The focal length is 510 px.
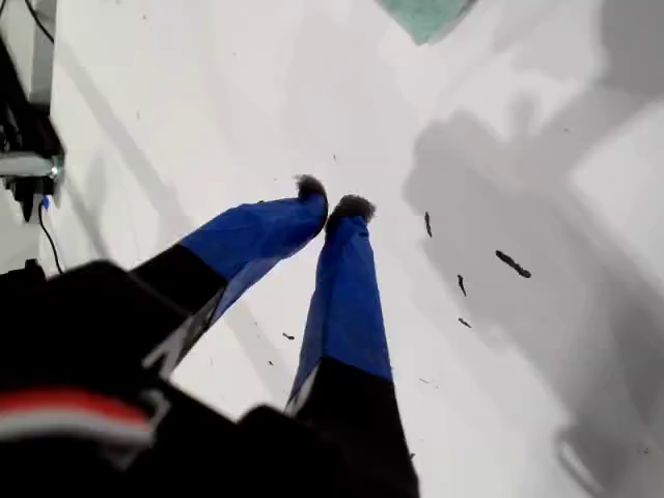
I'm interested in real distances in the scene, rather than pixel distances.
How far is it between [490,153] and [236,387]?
254 mm

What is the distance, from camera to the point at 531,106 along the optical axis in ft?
0.587

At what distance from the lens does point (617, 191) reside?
0.165 m

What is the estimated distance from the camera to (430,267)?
21.8 centimetres

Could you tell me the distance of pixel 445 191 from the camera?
0.207m

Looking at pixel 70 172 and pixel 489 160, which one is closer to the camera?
pixel 489 160

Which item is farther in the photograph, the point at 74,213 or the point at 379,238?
the point at 74,213

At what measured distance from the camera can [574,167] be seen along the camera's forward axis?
172 millimetres

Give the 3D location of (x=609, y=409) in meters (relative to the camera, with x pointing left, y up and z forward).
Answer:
(-0.096, -0.055, 0.176)

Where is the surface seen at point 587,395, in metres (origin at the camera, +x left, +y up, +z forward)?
(-0.091, -0.051, 0.181)

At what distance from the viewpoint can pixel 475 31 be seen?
188 millimetres

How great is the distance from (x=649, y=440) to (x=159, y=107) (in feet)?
1.183

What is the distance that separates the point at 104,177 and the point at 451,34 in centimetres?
41.0

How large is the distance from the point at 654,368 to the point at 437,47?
5.40 inches

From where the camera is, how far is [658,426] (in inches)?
6.54

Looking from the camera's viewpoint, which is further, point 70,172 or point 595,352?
point 70,172

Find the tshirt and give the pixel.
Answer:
(426,14)

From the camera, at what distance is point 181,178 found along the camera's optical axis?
0.376 m
